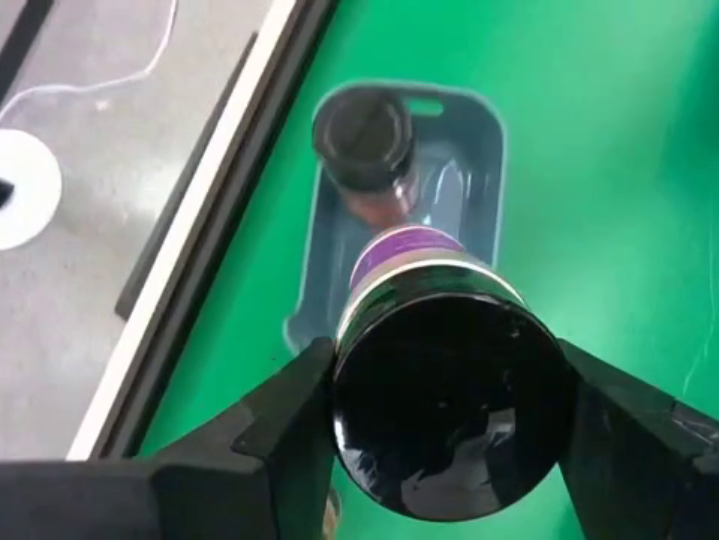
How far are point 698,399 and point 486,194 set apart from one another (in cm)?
18.0

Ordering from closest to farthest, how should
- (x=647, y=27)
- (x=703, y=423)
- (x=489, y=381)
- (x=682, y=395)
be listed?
1. (x=703, y=423)
2. (x=489, y=381)
3. (x=682, y=395)
4. (x=647, y=27)

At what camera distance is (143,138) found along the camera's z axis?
127.5 centimetres

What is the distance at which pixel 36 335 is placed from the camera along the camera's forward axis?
1260 mm

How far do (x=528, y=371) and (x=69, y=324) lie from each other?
1.388 m

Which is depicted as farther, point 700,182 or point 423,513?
point 700,182

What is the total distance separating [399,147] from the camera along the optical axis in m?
0.206

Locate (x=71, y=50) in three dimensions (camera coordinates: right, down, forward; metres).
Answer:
(-0.751, -0.574, 1.330)

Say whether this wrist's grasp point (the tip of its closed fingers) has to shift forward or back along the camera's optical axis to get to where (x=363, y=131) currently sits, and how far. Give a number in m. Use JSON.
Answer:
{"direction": "forward", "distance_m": 0.099}

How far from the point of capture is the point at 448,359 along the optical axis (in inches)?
3.28

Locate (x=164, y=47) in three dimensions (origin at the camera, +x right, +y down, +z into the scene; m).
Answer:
(-0.501, -0.573, 1.294)

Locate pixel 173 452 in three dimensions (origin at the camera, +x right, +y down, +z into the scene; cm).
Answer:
(-2.3, 2.3, 6.3)

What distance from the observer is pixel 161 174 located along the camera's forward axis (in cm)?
125.8

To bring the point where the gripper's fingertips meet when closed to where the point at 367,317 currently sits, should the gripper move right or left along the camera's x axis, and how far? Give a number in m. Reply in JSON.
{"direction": "left", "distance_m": 0.018}

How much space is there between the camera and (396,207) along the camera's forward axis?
0.873ft

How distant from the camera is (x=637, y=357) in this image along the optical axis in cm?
28.2

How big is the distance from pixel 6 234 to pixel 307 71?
126.6cm

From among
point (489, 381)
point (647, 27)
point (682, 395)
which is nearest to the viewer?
point (489, 381)

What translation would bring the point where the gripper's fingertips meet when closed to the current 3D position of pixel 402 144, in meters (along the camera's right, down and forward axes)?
(-0.001, -0.073, 0.098)

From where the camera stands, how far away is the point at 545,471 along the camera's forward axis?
87mm

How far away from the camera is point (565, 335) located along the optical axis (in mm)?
290

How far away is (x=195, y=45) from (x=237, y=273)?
1172 mm

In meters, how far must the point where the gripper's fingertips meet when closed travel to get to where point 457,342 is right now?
0.026

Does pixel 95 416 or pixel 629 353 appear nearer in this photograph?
pixel 629 353

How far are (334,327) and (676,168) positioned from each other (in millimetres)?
237

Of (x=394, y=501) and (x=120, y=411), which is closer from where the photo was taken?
(x=394, y=501)

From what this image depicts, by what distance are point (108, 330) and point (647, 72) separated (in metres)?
1.261
